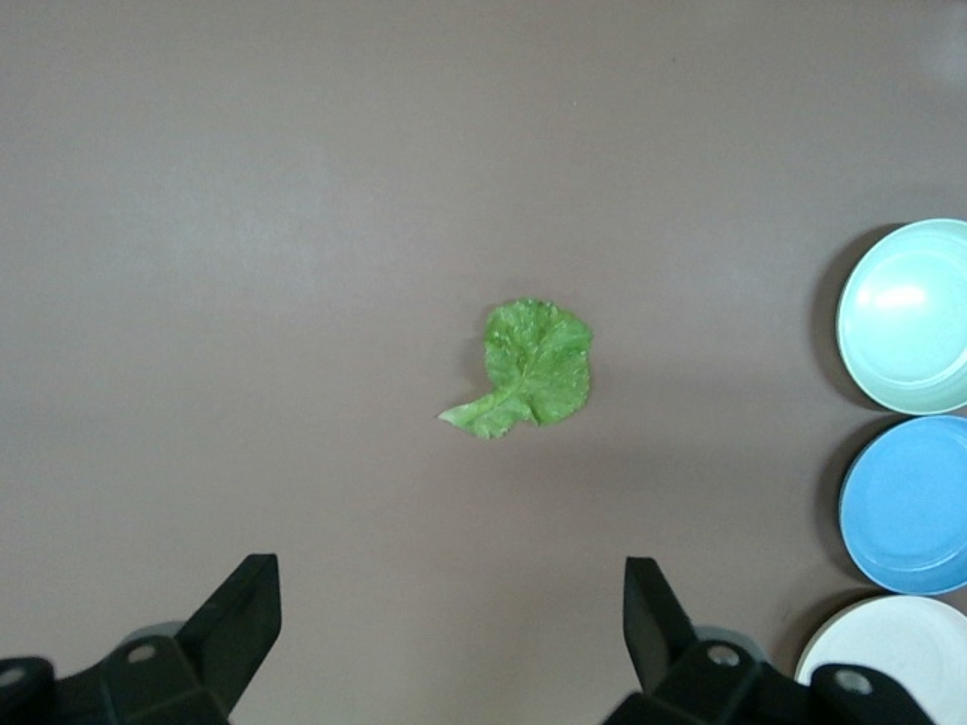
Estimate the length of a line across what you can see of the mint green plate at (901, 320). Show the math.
Physical size ≈ 18.6 cm
Opposite edges: (902, 228), (902, 411)
Size in the image = 411 − 228 = 183 px
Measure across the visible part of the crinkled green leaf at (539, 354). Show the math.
Physical size ≈ 14.2 cm
Opposite edges: (499, 435), (562, 310)
Size in the image = √((562 − 499)² + (435 − 310)²) = 140 px
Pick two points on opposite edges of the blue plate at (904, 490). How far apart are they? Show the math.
Physical size ≈ 18.8 cm
Opposite edges: (903, 423), (903, 592)
Size in the image = 592 − 423 = 169 px
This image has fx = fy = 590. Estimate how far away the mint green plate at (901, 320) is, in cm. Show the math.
Distance from the camera = focal length × physical size ÷ size in the image = 590 × 18.6 ÷ 183 = 60.0 cm
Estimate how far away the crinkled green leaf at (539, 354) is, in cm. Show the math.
Distance from the camera = focal length × physical size ÷ size in the image = 590 × 14.2 ÷ 140 = 59.8 cm
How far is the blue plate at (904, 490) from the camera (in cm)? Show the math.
Distance from the camera = focal length × physical size ÷ size in the image = 590 × 18.8 ÷ 169 = 65.6 cm
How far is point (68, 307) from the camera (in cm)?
57.4
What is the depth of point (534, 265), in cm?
59.0
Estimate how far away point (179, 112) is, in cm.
55.7
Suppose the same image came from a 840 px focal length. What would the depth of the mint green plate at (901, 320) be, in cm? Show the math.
Distance from the camera = focal length × physical size ÷ size in the image = 840 × 18.6 ÷ 183 = 85.4 cm
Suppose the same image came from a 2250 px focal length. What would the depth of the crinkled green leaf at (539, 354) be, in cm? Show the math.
Distance from the camera = focal length × physical size ÷ size in the image = 2250 × 14.2 ÷ 140 = 228.2 cm
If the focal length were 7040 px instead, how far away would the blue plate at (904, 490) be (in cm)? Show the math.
Distance from the camera = focal length × physical size ÷ size in the image = 7040 × 18.8 ÷ 169 = 783.1 cm
